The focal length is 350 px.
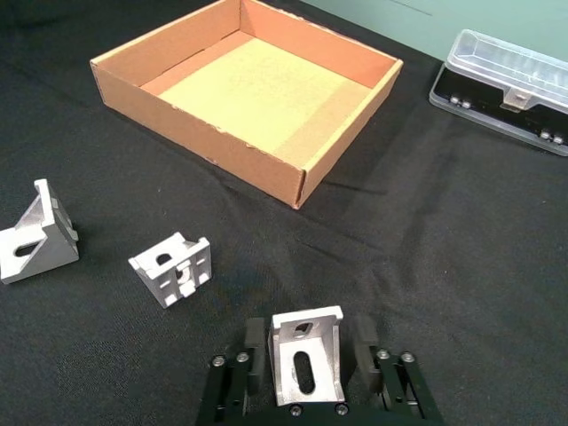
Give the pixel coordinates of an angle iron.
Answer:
(303, 367)

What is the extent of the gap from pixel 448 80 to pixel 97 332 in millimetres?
375

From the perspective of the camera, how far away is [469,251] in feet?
0.864

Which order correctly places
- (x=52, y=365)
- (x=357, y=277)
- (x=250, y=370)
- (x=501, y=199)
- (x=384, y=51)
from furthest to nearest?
(x=384, y=51) > (x=501, y=199) > (x=357, y=277) > (x=52, y=365) > (x=250, y=370)

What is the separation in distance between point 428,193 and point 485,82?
140mm

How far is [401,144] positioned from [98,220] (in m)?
0.265

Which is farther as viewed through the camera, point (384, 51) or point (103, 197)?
point (384, 51)

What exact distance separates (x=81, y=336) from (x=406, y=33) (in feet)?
2.473

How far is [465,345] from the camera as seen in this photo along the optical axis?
0.712 ft

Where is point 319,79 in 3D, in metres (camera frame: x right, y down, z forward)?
(0.038, -0.145, 0.375)

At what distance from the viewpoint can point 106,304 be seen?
0.201 metres

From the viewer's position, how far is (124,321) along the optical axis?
0.646 ft

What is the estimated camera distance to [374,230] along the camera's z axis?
0.263 meters

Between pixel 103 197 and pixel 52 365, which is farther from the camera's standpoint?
pixel 103 197

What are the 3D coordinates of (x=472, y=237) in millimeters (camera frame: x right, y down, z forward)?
(148, 18, 272)

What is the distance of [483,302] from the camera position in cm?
23.8

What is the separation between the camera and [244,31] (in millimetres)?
412

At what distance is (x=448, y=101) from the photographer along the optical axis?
366 millimetres
